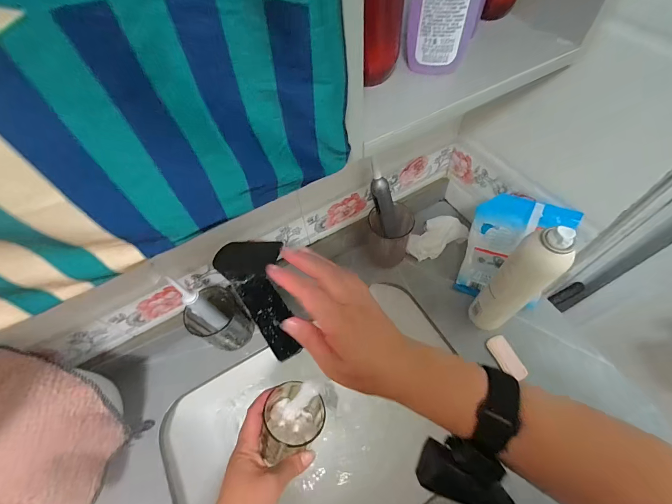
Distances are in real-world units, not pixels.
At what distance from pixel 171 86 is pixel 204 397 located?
1.708 feet

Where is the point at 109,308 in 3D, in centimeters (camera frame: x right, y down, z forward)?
(-29.1, 7.3, 40.7)

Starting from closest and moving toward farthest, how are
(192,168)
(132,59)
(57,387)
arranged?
(132,59) < (192,168) < (57,387)

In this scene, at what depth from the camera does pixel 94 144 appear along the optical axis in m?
0.131

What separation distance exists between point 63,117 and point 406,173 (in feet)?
1.540

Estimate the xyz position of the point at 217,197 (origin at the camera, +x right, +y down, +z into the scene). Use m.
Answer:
(-0.071, -0.032, 0.190)

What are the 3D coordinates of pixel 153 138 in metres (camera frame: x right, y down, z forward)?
(-0.084, -0.052, 0.145)

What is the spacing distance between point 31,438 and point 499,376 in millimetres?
454

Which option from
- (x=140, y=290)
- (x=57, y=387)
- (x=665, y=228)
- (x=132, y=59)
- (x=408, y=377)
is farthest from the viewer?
(x=665, y=228)

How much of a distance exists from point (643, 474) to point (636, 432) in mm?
30

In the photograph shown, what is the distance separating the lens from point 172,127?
0.150 m

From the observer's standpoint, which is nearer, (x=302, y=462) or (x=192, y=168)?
(x=192, y=168)

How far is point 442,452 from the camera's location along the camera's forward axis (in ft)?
0.806

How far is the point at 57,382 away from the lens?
0.353 m

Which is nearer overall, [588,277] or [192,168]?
[192,168]

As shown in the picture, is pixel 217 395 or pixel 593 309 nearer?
pixel 217 395

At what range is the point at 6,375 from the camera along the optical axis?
0.328 meters

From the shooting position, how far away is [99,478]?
0.371 metres

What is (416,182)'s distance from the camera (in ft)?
1.828

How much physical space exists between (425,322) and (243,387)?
1.120ft

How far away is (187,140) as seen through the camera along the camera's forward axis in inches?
6.15

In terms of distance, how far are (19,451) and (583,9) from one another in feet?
2.209

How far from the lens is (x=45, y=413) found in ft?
1.084
